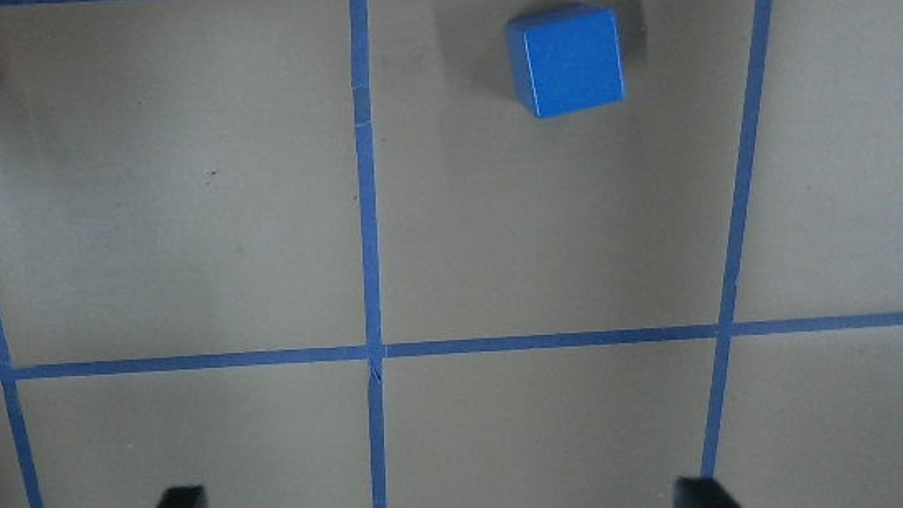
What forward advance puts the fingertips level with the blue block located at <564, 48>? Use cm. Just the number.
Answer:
25.8
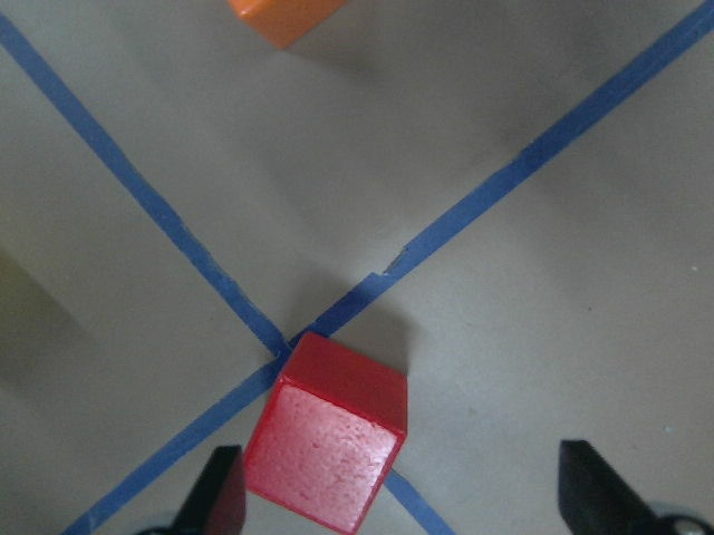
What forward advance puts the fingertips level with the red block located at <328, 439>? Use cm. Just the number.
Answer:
2.1
